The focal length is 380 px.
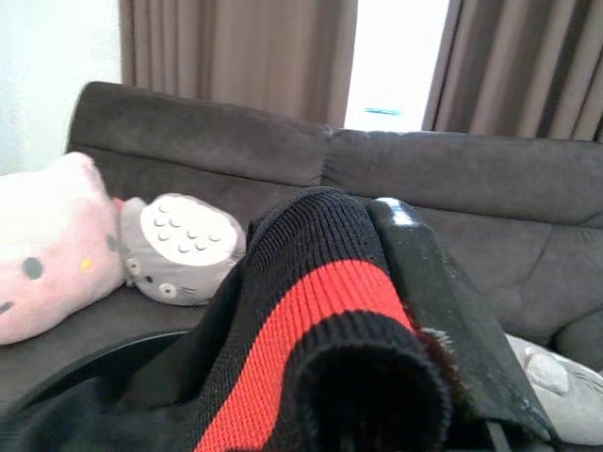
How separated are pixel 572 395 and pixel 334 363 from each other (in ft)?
2.52

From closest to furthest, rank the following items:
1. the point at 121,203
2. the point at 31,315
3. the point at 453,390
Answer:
the point at 453,390
the point at 31,315
the point at 121,203

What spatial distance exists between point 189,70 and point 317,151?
661mm

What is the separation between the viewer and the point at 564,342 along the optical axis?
0.91 m

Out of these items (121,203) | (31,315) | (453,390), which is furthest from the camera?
(121,203)

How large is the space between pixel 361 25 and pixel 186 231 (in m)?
0.91

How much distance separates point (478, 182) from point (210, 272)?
0.70 meters

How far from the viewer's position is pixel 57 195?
32.48 inches

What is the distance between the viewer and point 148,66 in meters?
1.46

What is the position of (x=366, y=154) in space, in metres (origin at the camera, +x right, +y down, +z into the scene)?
(0.175, -0.184, 1.048)

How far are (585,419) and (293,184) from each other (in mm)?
789

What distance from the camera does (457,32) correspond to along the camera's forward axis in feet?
3.80

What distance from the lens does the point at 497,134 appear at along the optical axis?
119.7 cm

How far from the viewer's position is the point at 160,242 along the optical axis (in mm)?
878

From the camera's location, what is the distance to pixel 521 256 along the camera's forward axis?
0.95m

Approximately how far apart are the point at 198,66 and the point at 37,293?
99.9cm

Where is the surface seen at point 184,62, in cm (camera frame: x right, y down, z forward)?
(-43.0, -58.0, 138.5)

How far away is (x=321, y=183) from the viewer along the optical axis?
3.537 feet

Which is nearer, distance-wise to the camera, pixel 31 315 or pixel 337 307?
pixel 337 307

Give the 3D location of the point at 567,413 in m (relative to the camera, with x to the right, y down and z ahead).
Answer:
(0.441, 0.319, 0.639)

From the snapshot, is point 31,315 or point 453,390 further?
point 31,315

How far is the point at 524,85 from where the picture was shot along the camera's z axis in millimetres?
1149

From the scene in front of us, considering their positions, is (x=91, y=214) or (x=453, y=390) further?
(x=91, y=214)
